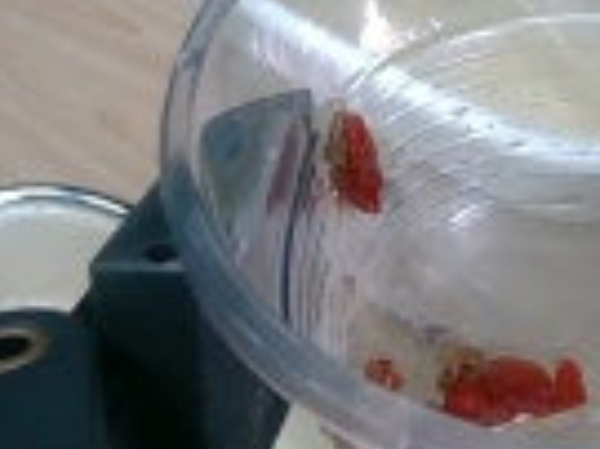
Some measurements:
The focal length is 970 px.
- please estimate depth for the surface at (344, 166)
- 120 mm
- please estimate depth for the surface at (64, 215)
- 232 mm
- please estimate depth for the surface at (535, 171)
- 139 mm
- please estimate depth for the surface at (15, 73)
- 492 mm
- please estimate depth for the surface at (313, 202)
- 113 mm
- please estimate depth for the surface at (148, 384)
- 80 mm
